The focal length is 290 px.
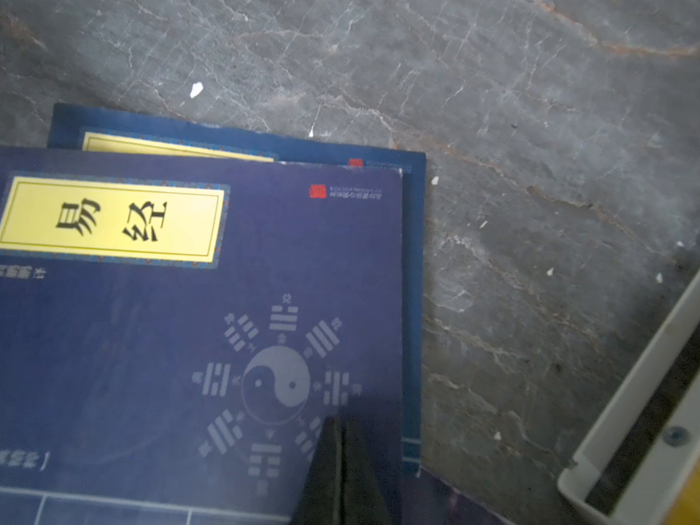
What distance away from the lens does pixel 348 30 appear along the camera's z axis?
18.4 centimetres

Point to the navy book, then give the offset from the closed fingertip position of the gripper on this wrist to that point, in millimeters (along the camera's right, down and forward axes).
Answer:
[145,341], offset (-75, -24, 13)

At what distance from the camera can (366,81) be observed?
17.4 cm

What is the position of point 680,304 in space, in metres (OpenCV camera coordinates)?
(0.165, 0.020, 0.150)

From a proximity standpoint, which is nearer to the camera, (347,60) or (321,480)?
(321,480)

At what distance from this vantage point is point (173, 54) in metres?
0.171

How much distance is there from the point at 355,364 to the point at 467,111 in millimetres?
150

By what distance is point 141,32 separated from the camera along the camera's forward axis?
0.174 metres

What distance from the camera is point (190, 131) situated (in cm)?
14.1

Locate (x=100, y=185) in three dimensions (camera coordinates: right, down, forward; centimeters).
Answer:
(-10.7, -3.1, 12.4)

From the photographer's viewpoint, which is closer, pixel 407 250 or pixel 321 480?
pixel 321 480

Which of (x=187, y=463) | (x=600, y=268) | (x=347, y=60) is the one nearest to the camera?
(x=187, y=463)

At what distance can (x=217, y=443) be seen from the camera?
9.8 centimetres

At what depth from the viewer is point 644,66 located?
0.191 m

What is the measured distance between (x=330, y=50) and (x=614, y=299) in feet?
0.659

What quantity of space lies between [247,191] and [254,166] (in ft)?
0.038

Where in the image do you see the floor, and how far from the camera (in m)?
(532,181), 0.164 m

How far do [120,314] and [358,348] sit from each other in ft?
0.298

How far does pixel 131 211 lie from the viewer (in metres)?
0.122
